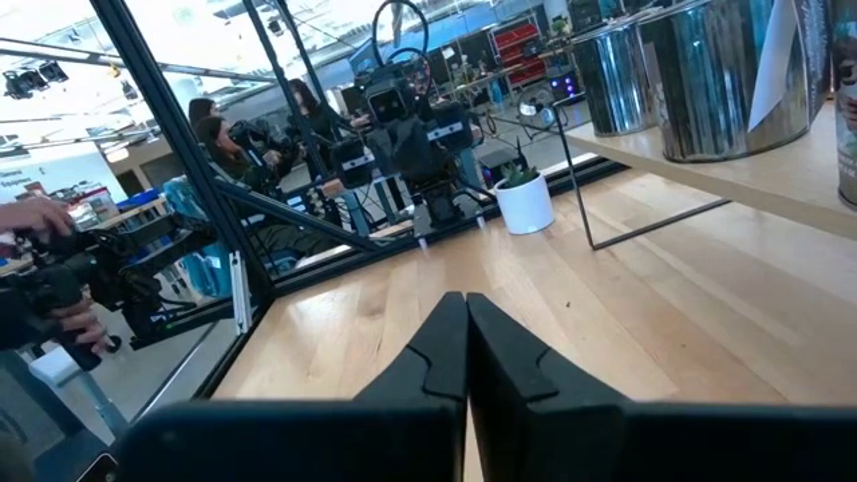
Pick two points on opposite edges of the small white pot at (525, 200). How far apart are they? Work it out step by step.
True size ≈ 7.2 cm
Opposite edges: (501, 210), (549, 198)
Size in the image = √((549 - 501)² + (210 - 198)²) = 49 px
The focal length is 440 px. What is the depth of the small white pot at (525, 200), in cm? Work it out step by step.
Depth = focal length · true size / size in the image = 440 · 7.2 / 49 = 64.7 cm
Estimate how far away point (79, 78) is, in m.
3.805
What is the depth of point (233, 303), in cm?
73.0
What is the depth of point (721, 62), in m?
0.233
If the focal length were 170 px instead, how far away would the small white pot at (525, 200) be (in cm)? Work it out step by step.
Depth = focal length · true size / size in the image = 170 · 7.2 / 49 = 25.0 cm
